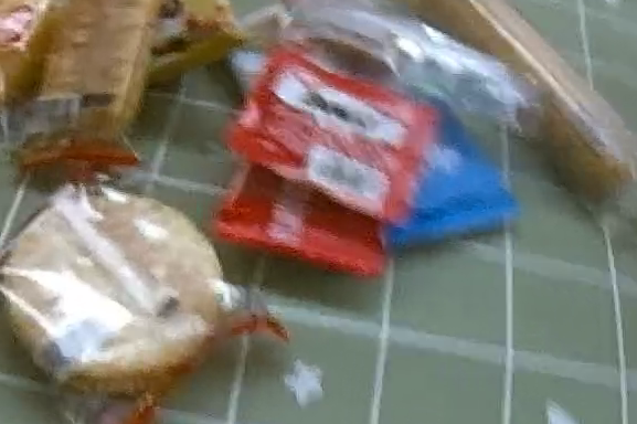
1. If a hook dragged the blue pack located at (462, 198) horizontally until it reached the nearer side edge of the picture, would it move left or right?
right
2. After swapping the positions of the blue pack located at (462, 198) and the red wafer pack located at (351, 138) in an editor, which side of the blue pack located at (462, 198) is the red wafer pack located at (351, 138) on, right or left?
right
